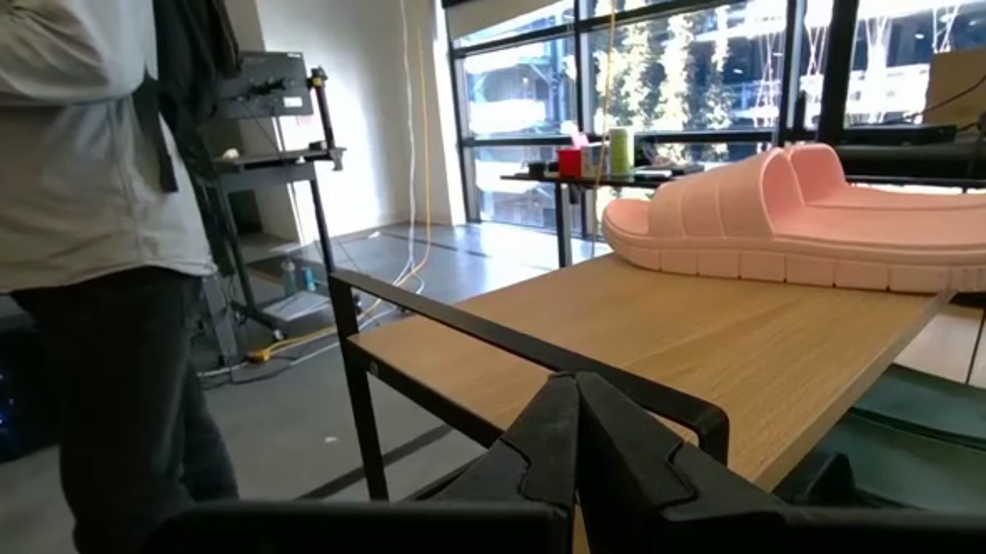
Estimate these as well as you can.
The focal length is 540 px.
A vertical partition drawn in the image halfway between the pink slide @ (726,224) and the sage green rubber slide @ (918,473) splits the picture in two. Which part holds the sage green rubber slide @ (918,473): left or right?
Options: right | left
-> right
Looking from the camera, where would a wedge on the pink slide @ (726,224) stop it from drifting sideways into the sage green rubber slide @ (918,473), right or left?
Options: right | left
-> right
